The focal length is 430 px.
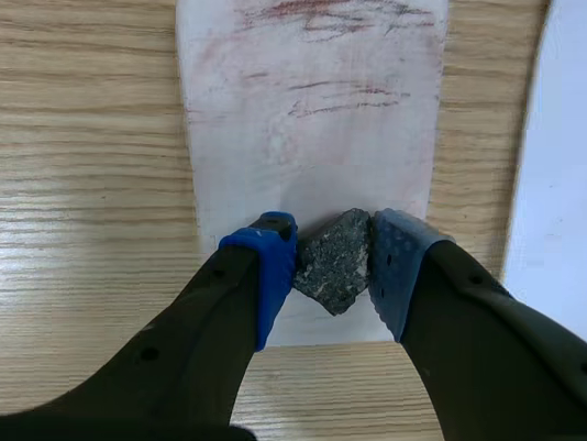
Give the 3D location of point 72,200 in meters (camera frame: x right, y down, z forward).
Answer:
(-0.063, -0.006, 0.122)

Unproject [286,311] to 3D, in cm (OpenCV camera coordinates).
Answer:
(-0.2, 2.6, 12.4)

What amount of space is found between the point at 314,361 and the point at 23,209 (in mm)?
104

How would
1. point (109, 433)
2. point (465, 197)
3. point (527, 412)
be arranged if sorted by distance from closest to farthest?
1. point (109, 433)
2. point (527, 412)
3. point (465, 197)

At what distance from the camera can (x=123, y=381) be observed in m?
0.068

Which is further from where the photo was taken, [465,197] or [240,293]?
[465,197]

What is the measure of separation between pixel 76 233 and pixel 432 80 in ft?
0.349

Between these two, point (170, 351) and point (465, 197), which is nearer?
point (170, 351)

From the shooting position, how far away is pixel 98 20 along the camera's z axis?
0.104 metres

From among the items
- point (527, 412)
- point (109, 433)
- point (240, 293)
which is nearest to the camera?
point (109, 433)

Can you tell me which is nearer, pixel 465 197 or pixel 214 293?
pixel 214 293

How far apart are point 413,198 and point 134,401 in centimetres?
8.2

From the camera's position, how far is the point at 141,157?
0.118 metres

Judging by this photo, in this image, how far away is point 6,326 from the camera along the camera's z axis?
13.7cm

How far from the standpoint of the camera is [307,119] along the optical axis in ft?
0.340

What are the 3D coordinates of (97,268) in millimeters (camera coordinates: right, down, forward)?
(-60, 15, 131)

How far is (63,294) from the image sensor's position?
134 mm

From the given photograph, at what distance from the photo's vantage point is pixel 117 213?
0.408 feet

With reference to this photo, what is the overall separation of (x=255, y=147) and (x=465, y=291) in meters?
0.058

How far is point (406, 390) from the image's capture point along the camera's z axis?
158 mm

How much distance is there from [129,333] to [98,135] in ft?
0.215

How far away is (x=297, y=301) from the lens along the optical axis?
0.405 feet

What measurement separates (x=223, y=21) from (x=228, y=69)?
0.010 m
